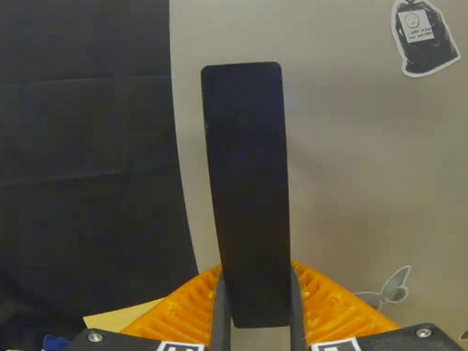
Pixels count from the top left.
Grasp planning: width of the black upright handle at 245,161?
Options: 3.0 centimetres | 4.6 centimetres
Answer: 3.0 centimetres
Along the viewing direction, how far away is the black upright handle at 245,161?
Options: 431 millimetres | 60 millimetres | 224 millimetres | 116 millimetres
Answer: 116 millimetres
